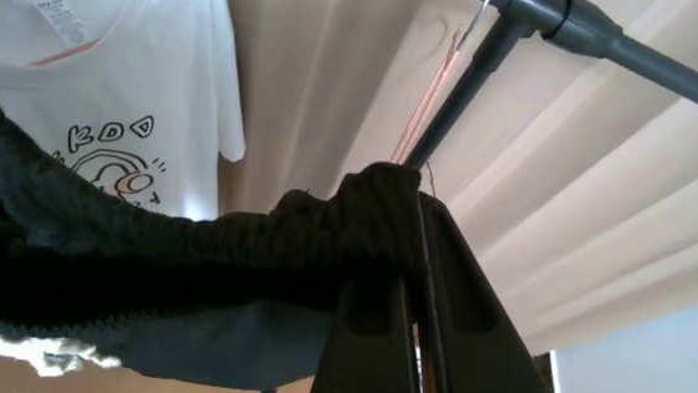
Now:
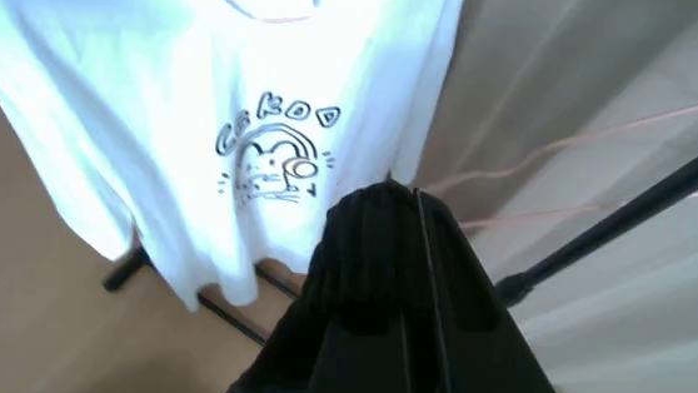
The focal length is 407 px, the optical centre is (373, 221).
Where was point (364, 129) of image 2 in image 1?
[188, 132]
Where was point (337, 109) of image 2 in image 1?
[149, 117]
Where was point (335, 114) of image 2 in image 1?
[150, 122]
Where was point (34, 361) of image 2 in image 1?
out of view
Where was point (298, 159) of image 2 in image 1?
[129, 176]
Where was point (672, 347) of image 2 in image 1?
[500, 240]
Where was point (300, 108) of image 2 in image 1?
[113, 129]
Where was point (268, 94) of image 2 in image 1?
[74, 128]
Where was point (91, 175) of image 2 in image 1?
out of view
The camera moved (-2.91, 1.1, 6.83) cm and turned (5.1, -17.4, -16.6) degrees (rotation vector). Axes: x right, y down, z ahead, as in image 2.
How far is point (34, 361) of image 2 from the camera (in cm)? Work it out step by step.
In image 1: out of view, so can't triangulate
Estimated depth ≈ 98.3 cm
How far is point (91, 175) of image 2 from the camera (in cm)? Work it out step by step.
In image 1: out of view, so can't triangulate
Estimated depth ≈ 40.4 cm
